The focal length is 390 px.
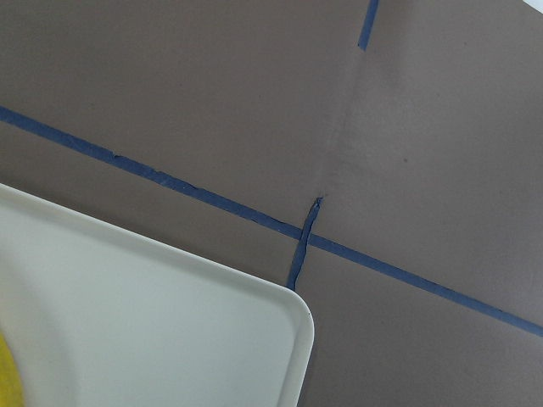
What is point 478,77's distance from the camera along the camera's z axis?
1.459 ft

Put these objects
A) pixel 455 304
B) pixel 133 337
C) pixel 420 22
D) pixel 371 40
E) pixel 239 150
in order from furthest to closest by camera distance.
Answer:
pixel 420 22 → pixel 371 40 → pixel 455 304 → pixel 239 150 → pixel 133 337

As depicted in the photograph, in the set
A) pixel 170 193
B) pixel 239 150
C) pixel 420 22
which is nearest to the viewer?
pixel 170 193

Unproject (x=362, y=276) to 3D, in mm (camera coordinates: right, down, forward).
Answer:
(80, 63, 348)

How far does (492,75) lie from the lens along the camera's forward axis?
453 millimetres

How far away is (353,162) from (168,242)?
182 millimetres

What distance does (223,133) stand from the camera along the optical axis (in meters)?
0.334

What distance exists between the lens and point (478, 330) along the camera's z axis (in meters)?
0.376

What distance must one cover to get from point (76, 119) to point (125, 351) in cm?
17.5

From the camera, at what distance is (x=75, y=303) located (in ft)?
0.889

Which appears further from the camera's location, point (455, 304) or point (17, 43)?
point (455, 304)

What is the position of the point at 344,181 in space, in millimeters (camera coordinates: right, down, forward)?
(66, -23, 362)

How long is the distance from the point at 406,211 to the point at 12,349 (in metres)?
0.333

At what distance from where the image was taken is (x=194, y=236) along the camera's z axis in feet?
1.011

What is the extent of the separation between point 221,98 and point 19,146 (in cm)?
15.7

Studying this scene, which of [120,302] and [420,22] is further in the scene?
[420,22]

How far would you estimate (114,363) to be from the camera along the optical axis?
0.890ft

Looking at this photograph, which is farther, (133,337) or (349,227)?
(349,227)

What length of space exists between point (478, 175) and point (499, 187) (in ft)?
0.098

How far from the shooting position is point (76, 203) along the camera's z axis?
286 millimetres

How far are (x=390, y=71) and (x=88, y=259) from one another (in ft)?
1.088

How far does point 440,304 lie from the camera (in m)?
0.369

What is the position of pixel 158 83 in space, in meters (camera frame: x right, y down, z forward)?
(-0.093, -0.100, 0.324)
